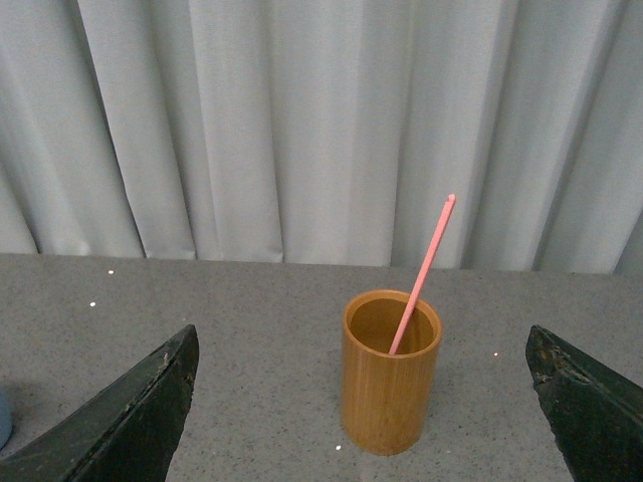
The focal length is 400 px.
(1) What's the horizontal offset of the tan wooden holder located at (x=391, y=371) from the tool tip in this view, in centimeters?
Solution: right: 4.4
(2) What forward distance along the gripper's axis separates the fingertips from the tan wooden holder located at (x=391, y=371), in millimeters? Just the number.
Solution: 140
